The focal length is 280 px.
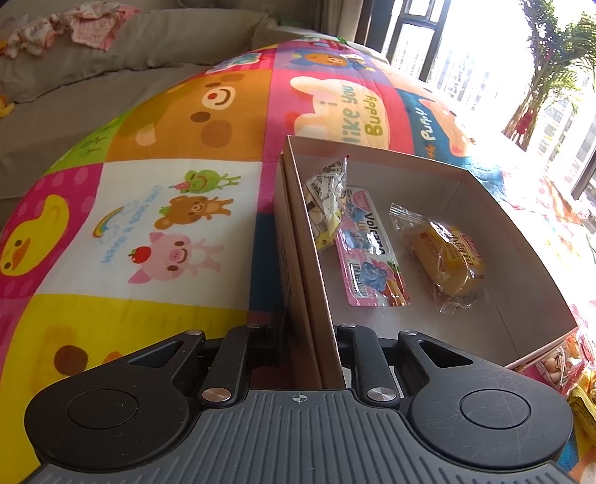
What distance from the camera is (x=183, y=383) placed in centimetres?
6.6

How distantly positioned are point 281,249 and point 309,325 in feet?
0.279

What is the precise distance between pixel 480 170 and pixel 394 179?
0.250m

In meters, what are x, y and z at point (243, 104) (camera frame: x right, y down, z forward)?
(-0.067, -0.170, 0.314)

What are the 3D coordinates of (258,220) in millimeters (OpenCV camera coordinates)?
(-33, -18, 232)

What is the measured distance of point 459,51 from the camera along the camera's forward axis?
6.441 feet

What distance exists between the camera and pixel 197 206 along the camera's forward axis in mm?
239

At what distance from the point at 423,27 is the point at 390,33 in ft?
2.161

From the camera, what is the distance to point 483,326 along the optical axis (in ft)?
0.585

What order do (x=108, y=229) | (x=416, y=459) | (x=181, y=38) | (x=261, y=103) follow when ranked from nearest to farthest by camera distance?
(x=416, y=459)
(x=108, y=229)
(x=261, y=103)
(x=181, y=38)

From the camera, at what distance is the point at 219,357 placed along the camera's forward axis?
0.075 meters

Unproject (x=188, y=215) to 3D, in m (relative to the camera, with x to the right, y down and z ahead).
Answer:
(-0.095, -0.023, 0.228)

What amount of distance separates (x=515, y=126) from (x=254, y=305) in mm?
2088

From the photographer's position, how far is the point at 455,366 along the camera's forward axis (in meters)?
0.069

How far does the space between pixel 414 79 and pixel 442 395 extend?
60.8 cm

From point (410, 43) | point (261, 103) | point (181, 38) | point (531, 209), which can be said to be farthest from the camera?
point (410, 43)

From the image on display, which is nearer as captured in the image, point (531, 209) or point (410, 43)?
point (531, 209)

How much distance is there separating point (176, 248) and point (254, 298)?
7.3cm

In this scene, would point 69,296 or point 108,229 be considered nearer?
point 69,296

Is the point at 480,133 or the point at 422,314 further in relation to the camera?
the point at 480,133

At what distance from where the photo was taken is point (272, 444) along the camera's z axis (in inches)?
1.70

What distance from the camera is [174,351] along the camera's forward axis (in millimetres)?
78

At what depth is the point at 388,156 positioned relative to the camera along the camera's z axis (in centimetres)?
22.5
